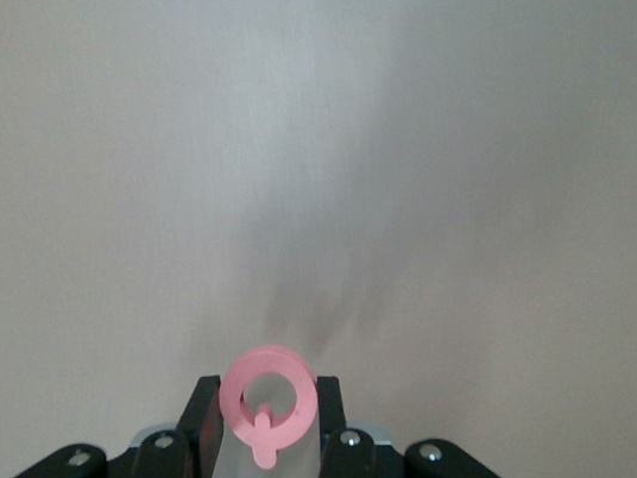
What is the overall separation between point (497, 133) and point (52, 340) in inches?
8.84

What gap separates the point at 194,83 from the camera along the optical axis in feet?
0.690

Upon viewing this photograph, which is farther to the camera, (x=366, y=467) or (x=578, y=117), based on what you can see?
(x=578, y=117)

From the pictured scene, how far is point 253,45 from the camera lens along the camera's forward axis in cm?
21.2

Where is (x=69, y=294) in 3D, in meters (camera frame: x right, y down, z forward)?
(-0.113, 0.025, 0.204)

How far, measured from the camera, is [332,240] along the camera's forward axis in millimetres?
210

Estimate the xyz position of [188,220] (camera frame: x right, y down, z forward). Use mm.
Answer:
(-60, -8, 208)

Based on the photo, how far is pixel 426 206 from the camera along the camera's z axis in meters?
0.213

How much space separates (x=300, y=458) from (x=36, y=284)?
0.143 meters

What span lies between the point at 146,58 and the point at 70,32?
3.9 centimetres

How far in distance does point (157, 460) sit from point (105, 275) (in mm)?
120

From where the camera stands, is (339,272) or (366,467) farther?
(339,272)

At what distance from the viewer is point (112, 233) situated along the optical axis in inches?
8.11

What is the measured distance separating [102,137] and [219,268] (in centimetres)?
8.2

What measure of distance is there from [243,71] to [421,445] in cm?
17.2

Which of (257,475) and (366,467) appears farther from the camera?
(257,475)

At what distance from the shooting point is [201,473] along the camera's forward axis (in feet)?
0.412

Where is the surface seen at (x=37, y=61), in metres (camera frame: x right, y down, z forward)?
(-0.132, -0.084, 0.208)

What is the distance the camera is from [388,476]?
110 millimetres

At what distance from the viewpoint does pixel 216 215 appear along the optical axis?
20.8cm

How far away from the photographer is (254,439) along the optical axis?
0.152m
